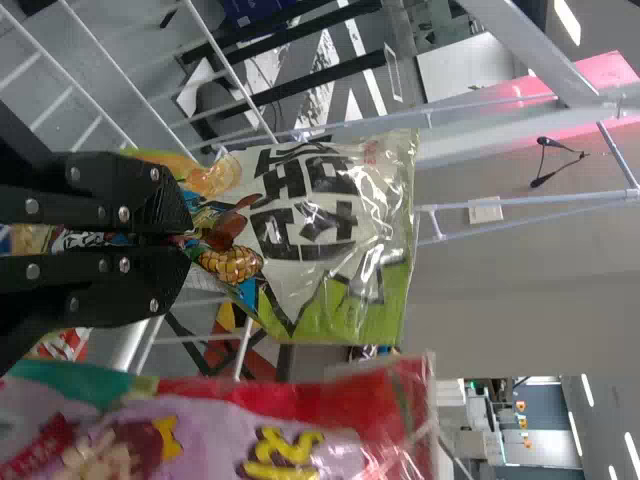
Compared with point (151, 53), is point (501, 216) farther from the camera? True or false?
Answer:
false
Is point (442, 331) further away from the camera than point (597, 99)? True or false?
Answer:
true
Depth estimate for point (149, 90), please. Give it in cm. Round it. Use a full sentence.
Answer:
Point (149, 90) sits 163 centimetres from the camera.
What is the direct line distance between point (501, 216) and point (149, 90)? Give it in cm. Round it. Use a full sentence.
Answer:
A string stretched from point (501, 216) to point (149, 90) would measure 149 centimetres.
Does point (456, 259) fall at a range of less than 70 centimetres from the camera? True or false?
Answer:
false
